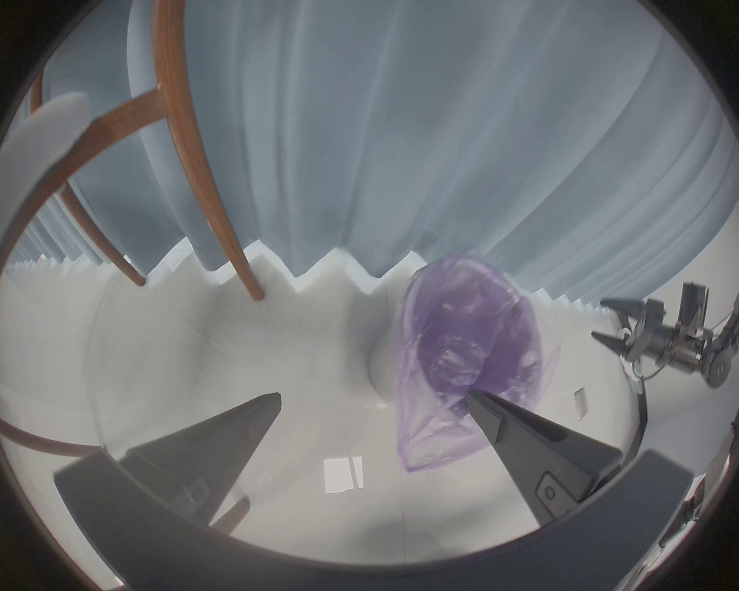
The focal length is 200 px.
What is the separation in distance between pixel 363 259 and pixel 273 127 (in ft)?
1.010

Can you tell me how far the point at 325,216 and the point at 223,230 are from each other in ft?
0.576

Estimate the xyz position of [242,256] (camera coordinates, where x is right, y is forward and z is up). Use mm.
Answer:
(-199, 277, 62)

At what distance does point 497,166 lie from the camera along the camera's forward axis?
0.904 ft

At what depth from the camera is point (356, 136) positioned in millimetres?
245

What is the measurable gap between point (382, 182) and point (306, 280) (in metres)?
0.276

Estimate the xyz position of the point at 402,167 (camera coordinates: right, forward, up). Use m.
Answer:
(0.048, 0.255, 0.185)

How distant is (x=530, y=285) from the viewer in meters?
0.605

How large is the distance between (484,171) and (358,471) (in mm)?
607

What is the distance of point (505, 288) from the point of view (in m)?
0.259

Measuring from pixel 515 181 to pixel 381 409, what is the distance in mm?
494

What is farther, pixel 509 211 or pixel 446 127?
pixel 509 211

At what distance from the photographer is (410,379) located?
0.601ft

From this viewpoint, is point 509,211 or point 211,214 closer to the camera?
point 211,214

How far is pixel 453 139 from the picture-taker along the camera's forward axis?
0.190 meters

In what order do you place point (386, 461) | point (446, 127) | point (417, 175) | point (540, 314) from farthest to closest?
point (540, 314), point (386, 461), point (417, 175), point (446, 127)

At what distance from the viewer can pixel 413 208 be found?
291 mm

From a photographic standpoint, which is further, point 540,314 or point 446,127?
point 540,314

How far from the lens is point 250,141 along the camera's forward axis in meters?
0.219

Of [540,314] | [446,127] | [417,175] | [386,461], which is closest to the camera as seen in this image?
[446,127]

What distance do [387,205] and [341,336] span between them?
10.85 inches

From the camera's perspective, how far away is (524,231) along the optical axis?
0.422 metres

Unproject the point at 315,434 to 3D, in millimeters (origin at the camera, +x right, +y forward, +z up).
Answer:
(-101, 316, -258)
